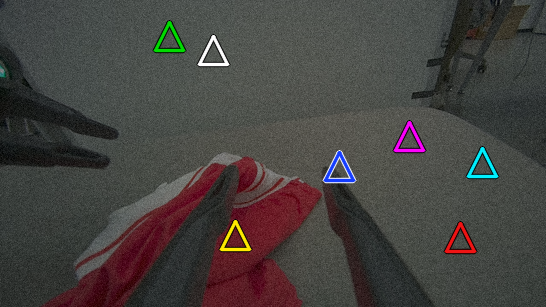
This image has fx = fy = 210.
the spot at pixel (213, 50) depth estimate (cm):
56
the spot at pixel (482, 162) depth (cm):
26
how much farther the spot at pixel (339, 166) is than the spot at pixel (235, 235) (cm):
11
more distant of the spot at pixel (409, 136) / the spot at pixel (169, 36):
spot at pixel (169, 36)
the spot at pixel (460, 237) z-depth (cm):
18
